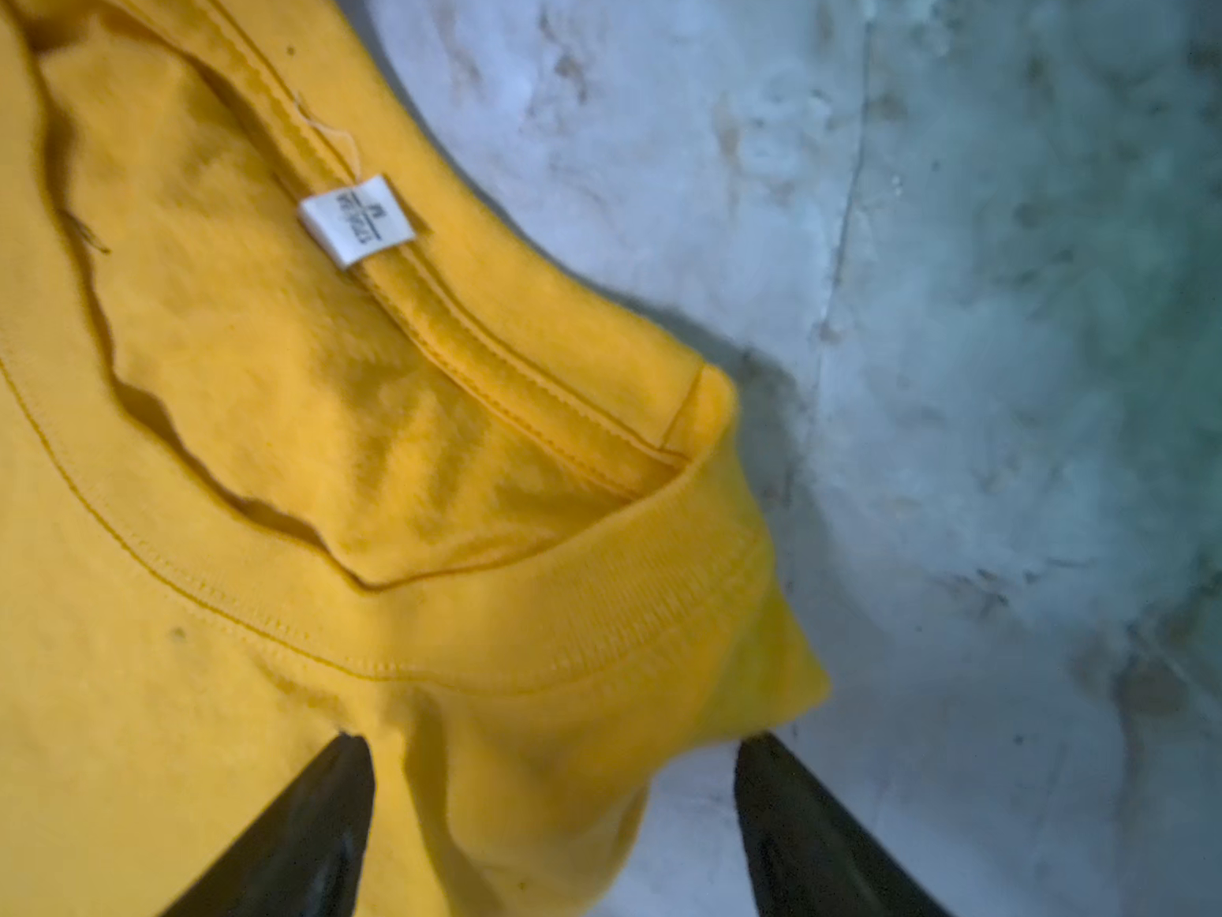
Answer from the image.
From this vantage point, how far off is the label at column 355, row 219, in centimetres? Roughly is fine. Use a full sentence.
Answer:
Seen from the camera, the label at column 355, row 219 lies at a depth of 10 cm.
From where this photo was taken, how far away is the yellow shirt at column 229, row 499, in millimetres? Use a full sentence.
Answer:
In this image, the depth of the yellow shirt at column 229, row 499 is roughly 113 mm.
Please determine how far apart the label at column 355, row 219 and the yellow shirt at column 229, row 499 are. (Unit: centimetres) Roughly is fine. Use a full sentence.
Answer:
The real-world distance between the label at column 355, row 219 and the yellow shirt at column 229, row 499 is approximately 6 cm.
